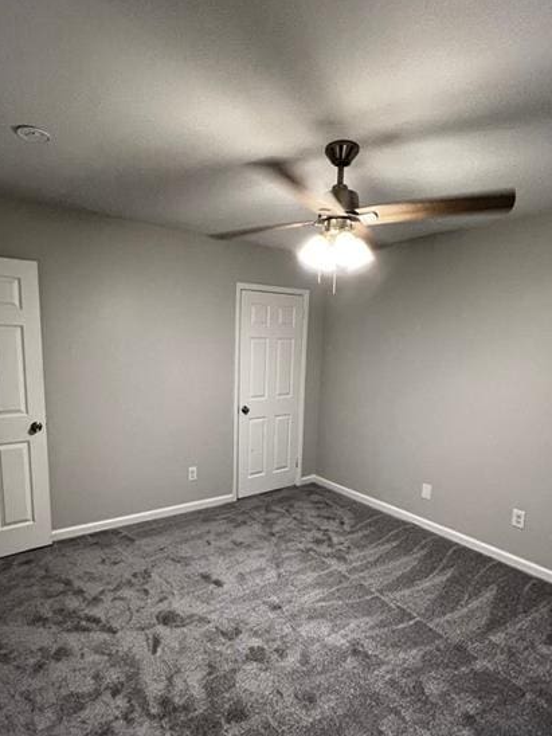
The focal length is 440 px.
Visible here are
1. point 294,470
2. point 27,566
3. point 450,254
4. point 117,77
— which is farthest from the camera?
point 294,470

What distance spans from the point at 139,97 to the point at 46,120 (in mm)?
463

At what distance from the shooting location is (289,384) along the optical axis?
14.4 ft

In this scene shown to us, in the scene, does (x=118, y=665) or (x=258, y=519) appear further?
(x=258, y=519)

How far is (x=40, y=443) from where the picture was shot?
2.96m

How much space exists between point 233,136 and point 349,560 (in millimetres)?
2684

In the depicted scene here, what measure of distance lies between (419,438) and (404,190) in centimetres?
199

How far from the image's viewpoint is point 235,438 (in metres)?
4.02

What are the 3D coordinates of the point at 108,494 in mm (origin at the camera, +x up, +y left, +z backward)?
(-1021, 1345, -3321)

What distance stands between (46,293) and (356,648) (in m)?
2.91

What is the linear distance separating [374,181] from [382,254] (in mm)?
1596

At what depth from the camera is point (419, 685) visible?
1.90 m

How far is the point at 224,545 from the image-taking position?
3155 mm

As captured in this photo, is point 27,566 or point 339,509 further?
point 339,509

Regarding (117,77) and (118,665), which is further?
(118,665)

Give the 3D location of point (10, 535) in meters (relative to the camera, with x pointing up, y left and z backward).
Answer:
(-1.17, 1.86, -2.84)

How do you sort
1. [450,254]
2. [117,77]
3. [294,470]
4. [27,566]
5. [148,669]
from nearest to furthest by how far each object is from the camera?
[117,77]
[148,669]
[27,566]
[450,254]
[294,470]

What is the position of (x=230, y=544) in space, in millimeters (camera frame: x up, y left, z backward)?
(-1347, 354, -3179)

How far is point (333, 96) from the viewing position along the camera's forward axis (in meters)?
1.66

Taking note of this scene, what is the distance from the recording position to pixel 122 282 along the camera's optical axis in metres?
3.30

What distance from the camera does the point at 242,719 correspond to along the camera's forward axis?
166cm

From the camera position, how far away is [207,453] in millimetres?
3860

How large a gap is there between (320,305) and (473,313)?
5.26ft
